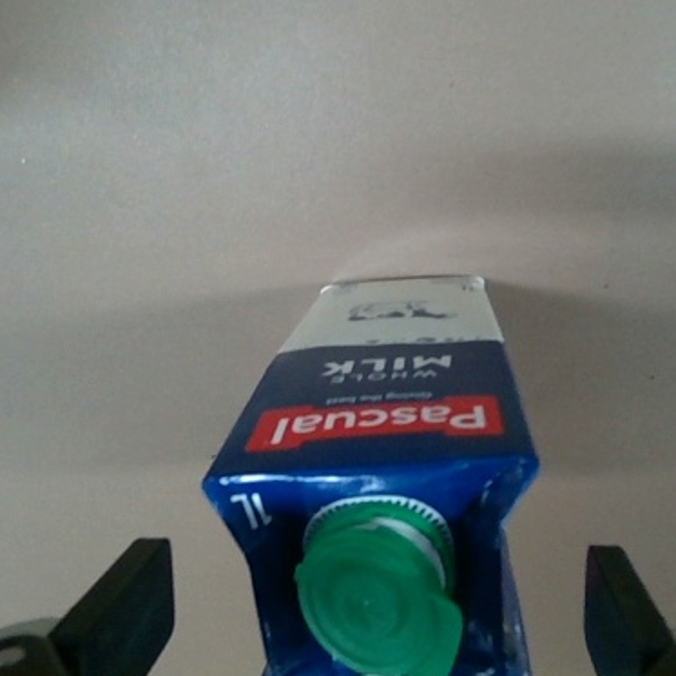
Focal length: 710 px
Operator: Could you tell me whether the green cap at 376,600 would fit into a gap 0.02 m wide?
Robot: no
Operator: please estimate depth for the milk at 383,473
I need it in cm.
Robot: About 14.3 cm from the camera.
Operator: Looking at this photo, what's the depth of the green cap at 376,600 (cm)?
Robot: It's 13.4 cm away.
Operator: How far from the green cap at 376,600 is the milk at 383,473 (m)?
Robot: Approximately 0.024 m.
